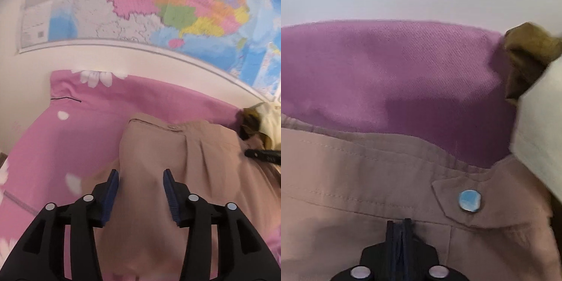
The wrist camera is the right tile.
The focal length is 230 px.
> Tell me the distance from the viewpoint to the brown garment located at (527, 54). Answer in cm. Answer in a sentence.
Looking through the camera, the brown garment located at (527, 54) is about 12.0 cm away.
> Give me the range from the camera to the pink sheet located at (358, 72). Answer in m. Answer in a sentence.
The estimated depth of the pink sheet located at (358, 72) from the camera is 0.214 m.
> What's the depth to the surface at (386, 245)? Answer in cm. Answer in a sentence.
The z-distance from the camera to the surface at (386, 245) is 9.0 cm.
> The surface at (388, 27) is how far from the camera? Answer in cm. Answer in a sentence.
Seen from the camera, the surface at (388, 27) lies at a depth of 18.5 cm.
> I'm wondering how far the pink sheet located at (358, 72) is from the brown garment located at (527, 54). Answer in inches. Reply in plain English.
Straight-line distance, the brown garment located at (527, 54) to the pink sheet located at (358, 72): 6.1 in.
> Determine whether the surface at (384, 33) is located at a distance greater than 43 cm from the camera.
no
